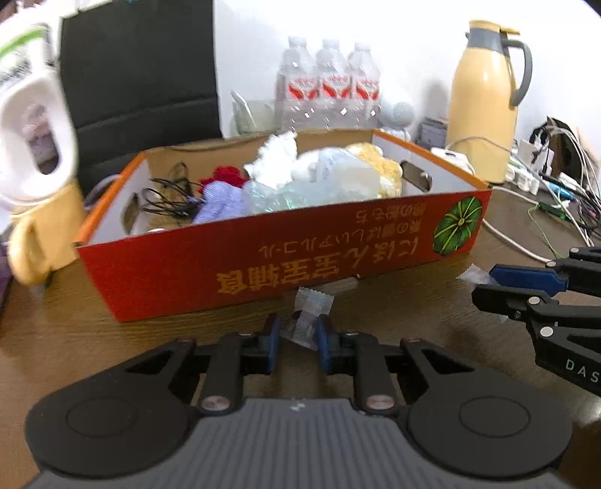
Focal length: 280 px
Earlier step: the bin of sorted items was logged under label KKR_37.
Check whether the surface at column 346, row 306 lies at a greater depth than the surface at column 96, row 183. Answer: no
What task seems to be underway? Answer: The robot seems to be picking up a small clear plastic piece, perhaps to put it in a box of assorted items.
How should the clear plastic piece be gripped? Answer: Gently, between the fingertips
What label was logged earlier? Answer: KKR_37
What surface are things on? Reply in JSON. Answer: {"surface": "brown tabletop"}
